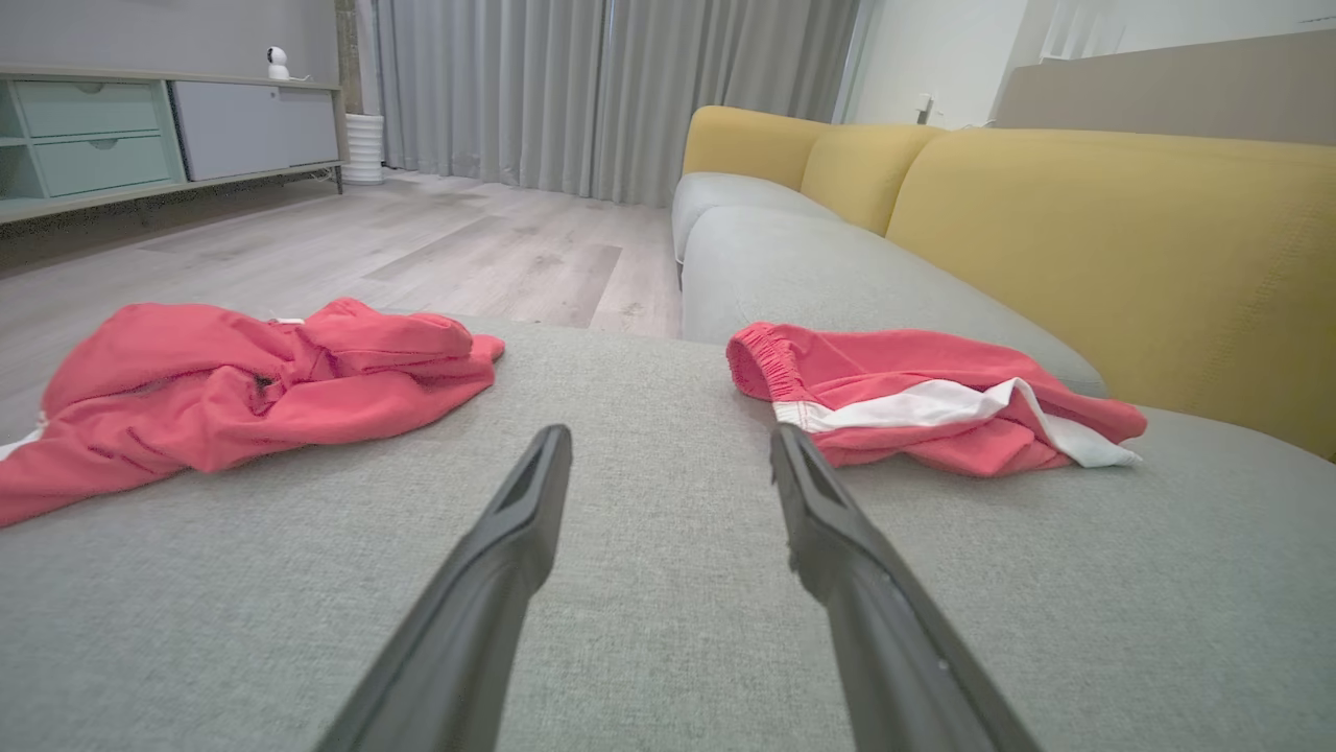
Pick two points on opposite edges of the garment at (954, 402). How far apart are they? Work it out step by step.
Physical size ≈ 28.9 cm
Endpoints: (738, 387), (1144, 417)
Size in pixels = √((1144 − 738)² + (417 − 387)²) = 407 px
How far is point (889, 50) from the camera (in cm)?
254.5
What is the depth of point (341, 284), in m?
1.496
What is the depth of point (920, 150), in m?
1.534
